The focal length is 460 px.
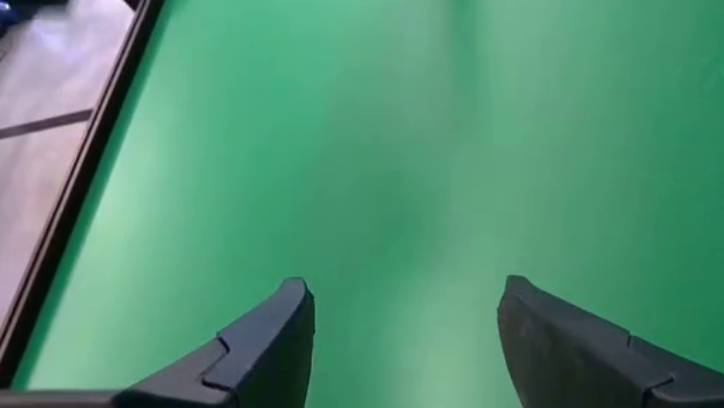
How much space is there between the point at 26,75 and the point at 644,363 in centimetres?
375.4

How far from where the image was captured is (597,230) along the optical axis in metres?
0.291

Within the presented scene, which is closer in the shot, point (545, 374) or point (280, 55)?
point (545, 374)

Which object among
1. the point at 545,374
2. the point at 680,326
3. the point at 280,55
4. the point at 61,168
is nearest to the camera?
the point at 545,374

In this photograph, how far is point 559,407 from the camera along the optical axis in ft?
0.254

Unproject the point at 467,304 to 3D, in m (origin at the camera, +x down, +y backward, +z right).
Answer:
(0.067, -0.300, 0.070)

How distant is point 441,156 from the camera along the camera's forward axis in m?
0.360

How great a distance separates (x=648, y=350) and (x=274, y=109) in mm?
426

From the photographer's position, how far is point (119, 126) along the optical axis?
542 mm

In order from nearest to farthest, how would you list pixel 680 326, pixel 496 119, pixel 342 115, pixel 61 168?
pixel 680 326 → pixel 496 119 → pixel 342 115 → pixel 61 168

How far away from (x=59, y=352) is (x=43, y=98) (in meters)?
2.942

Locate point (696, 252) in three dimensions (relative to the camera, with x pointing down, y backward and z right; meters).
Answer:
(0.028, -0.265, 0.197)

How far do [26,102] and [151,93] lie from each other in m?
2.922

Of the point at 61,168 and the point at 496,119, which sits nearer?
the point at 496,119

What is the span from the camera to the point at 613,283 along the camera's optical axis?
273mm

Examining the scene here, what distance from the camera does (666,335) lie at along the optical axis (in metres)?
0.251

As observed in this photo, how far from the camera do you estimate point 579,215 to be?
0.300 m

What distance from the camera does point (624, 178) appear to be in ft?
0.982

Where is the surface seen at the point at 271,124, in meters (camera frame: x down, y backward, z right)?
(-0.076, -0.447, -0.088)

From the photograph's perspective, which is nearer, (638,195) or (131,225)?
(638,195)

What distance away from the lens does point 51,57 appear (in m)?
2.957

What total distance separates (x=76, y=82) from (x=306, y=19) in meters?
2.748

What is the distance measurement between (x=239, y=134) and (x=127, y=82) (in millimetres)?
217
